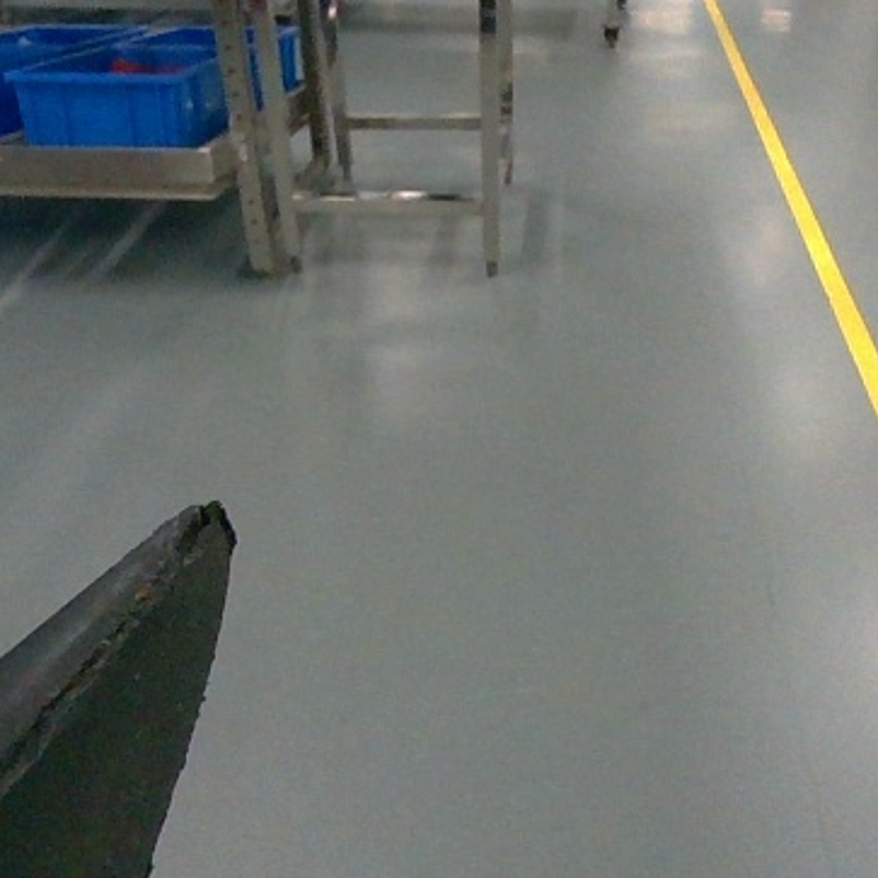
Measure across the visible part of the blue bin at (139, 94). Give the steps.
True size ≈ 40.2 cm
Endpoints: (18, 94), (223, 94)
Size in the image = 223 - 18 = 205 px
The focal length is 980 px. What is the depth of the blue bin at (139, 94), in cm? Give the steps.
Depth = focal length × true size / size in the image = 980 × 40.2 / 205 = 192.2 cm
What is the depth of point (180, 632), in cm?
8.7
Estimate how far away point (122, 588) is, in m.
0.083
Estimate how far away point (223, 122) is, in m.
2.195
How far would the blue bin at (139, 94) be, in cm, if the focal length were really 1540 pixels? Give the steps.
Depth = focal length × true size / size in the image = 1540 × 40.2 / 205 = 302.0 cm
